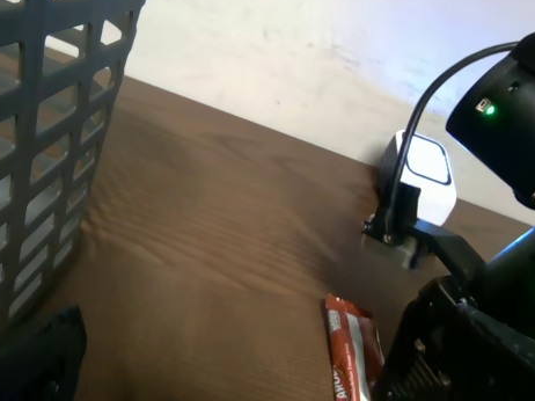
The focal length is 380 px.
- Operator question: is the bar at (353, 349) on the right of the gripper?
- yes
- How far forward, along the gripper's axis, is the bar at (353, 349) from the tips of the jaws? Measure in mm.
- roughly 135 mm
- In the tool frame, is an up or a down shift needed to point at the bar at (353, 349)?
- down
